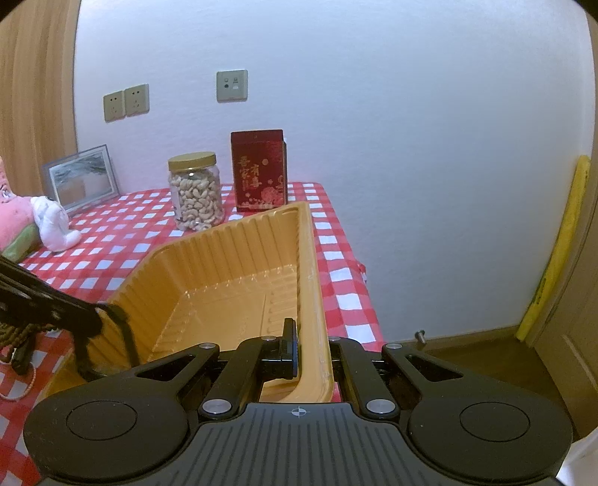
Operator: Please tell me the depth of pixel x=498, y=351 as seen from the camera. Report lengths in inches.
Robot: I'd say 44.1in.
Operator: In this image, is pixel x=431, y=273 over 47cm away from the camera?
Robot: Yes.
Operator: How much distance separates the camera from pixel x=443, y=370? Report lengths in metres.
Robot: That's 0.069m.
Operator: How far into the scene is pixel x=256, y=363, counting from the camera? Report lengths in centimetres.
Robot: Estimated at 8.1cm.
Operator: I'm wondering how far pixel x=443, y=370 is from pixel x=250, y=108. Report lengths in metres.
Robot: It comes to 0.764m.
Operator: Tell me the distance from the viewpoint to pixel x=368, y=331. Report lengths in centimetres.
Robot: Its depth is about 28.1cm.
